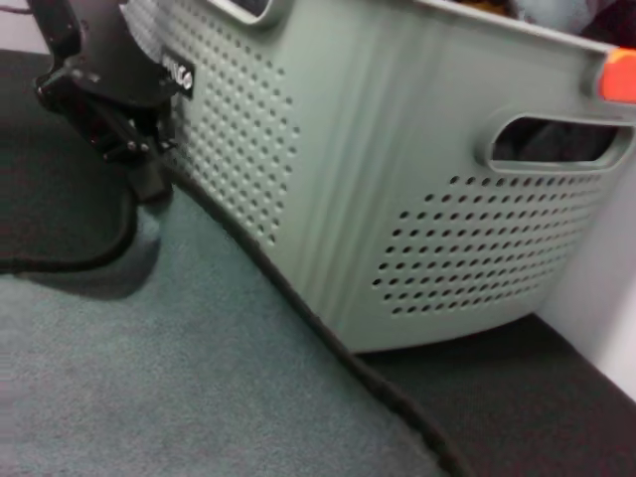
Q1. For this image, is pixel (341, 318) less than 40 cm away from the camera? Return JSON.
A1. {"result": true}

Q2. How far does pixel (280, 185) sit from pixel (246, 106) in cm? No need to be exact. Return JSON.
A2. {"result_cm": 5}

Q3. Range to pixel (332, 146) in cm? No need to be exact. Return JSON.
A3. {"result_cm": 27}

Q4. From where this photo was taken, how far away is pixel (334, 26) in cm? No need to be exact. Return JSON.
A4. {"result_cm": 25}

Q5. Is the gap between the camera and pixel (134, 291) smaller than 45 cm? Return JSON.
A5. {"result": true}

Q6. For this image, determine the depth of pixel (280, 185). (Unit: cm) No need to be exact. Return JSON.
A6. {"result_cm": 30}

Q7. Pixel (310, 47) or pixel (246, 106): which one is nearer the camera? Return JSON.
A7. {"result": "pixel (310, 47)"}

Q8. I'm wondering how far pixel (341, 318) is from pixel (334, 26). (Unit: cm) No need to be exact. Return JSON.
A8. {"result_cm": 15}

